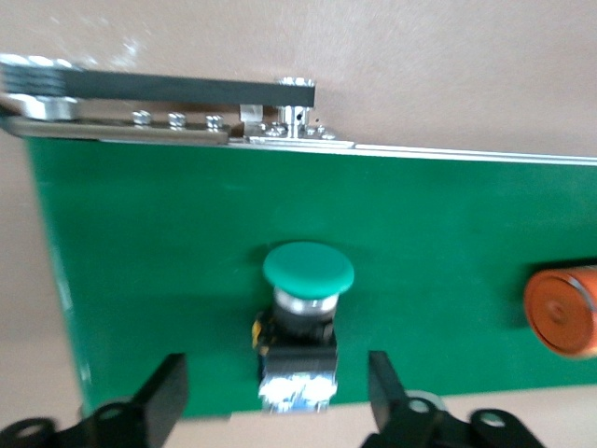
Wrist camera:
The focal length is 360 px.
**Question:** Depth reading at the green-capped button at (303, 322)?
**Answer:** Approximately 6.5 in

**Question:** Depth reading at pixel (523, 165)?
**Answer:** Approximately 6.8 in

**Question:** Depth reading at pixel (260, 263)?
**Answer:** Approximately 6.7 in

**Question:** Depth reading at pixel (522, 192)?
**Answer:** Approximately 7.1 in

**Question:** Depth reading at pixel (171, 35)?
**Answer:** Approximately 7.4 in

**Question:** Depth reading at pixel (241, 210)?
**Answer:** Approximately 6.3 in

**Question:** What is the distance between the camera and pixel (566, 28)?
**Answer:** Approximately 8.7 in

